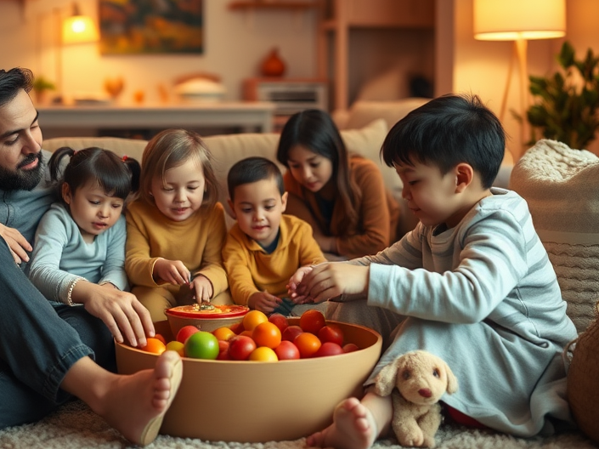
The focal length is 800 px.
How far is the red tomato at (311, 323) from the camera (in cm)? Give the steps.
Opposite edges: (299, 322), (325, 322)
Physical span ≈ 6.1 cm
Apparent span = 325 - 299 = 26 px
Distance from the camera = focal length * physical span / apparent span = 800 * 6.1 / 26 = 187.7 cm
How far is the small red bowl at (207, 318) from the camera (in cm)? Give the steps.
Opposite edges: (168, 321), (249, 311)
Physical span ≈ 18.9 cm
Apparent span = sqrt((249 - 168)^2 + (321 - 311)^2) = 82 px
Distance from the camera = focal length * physical span / apparent span = 800 * 18.9 / 82 = 184.4 cm
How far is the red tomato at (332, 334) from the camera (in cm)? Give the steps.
Opposite edges: (318, 336), (343, 336)
Physical span ≈ 5.6 cm
Apparent span = 343 - 318 = 25 px
Distance from the camera = focal length * physical span / apparent span = 800 * 5.6 / 25 = 179.2 cm
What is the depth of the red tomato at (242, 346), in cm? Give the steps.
Opposite edges: (229, 347), (256, 347)
Physical span ≈ 5.6 cm
Apparent span = 256 - 229 = 27 px
Distance from the camera = focal length * physical span / apparent span = 800 * 5.6 / 27 = 165.9 cm
